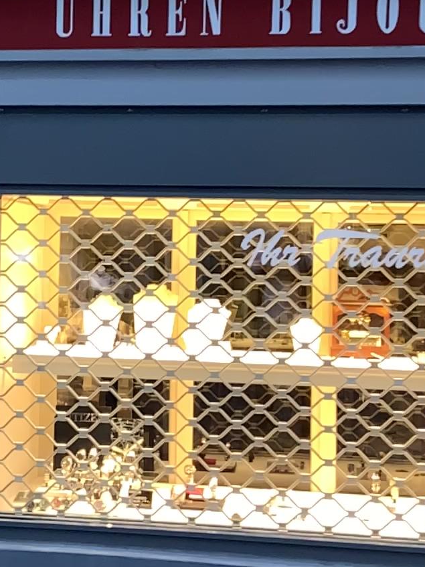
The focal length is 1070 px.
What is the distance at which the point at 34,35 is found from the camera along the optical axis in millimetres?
3915

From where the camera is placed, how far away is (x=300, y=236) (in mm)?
3980

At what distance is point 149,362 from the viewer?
13.3ft

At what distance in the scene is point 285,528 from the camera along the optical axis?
4019 mm

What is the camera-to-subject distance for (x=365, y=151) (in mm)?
3893

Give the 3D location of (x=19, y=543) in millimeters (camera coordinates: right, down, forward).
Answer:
(-715, 960, 3976)

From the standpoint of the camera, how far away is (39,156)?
3.99 meters

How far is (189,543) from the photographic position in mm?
3973

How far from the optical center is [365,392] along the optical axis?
403 cm

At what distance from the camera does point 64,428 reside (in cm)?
415

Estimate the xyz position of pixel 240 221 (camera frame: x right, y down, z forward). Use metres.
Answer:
(0.10, -0.23, 3.98)
